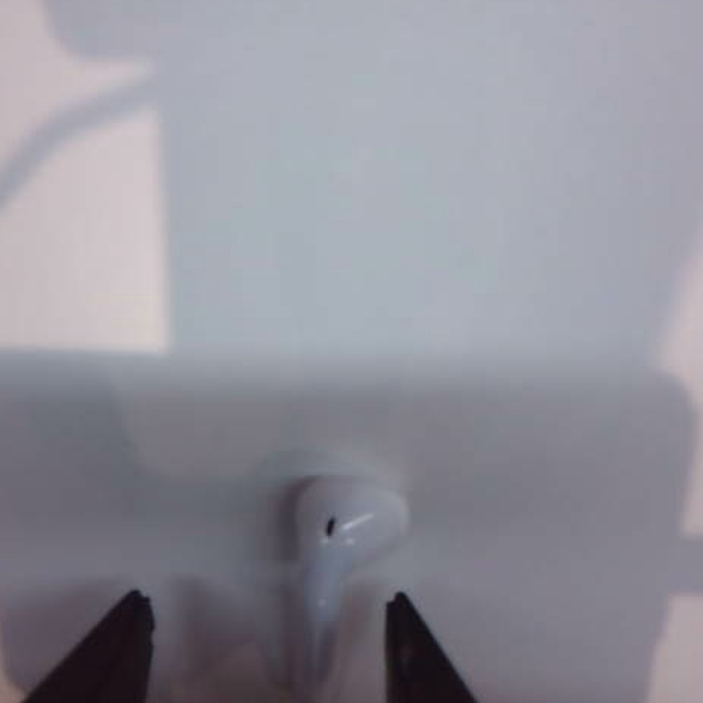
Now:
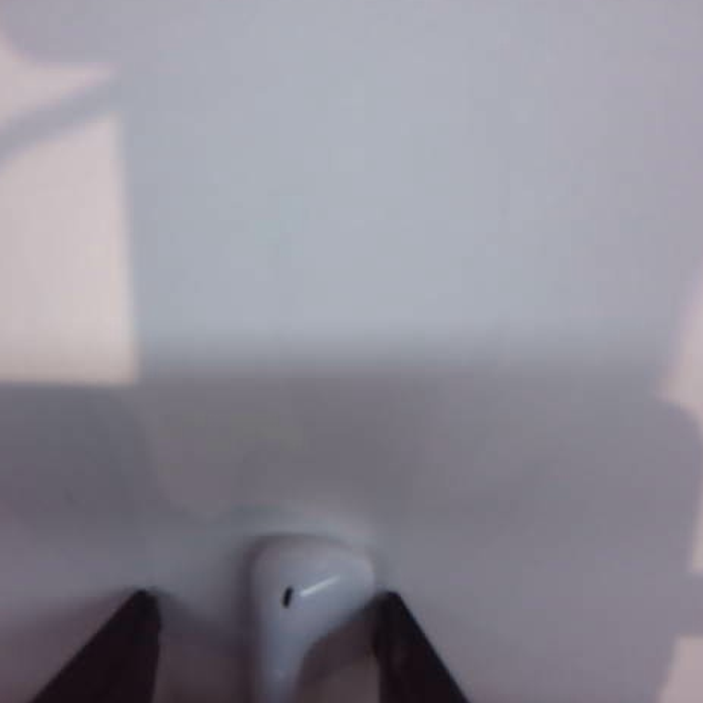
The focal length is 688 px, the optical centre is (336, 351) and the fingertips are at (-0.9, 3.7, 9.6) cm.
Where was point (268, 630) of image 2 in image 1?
[311, 559]
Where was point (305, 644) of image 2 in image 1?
[345, 575]
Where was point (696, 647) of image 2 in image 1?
[689, 605]
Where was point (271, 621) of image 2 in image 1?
[314, 550]
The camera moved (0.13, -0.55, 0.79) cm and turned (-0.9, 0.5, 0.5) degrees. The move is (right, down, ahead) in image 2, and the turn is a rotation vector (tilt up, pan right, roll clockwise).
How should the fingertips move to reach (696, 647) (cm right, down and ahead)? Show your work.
Match in image 1: (689, 605)
Lens distortion: small
With the camera's turn undone = (689, 605) rotated by (0.9, -0.5, -0.5) degrees = (682, 589)
Shift in y = 589 - 647 = -58 px
Pixels from centre = 589 - 351 = 238 px
Depth = (focal length · move down - pixels from centre · move ahead) / shift = (688 · (-0.55) - 238 · 0.79) / (-58) = (-378.4 - 188.02) / (-58) = -566.42 / (-58) = 9.8 cm
Right of the camera = (x - centre x) · depth / focal length = (696 - 336) · 9.8 / 688 = 5.1 cm
Down from the camera = (y - centre y) · depth / focal length = (647 - 351) · 9.8 / 688 = 4.2 cm
From the fingertips = (right, down, depth) - fingertips = (5.1, 4.2, 9.8) - (-0.9, 3.7, 9.6) = (6.0, 0.5, 0.2) cm
Between the fingers? no
